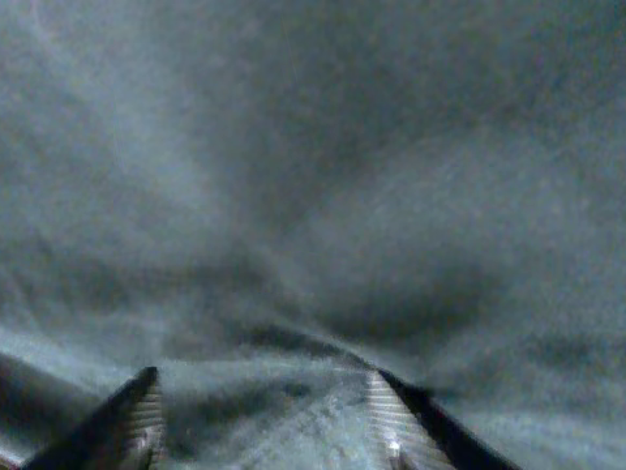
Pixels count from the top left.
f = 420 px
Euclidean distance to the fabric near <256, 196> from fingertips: 4.4 cm
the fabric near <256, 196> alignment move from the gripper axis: left by 0.4 cm, up by 4.4 cm
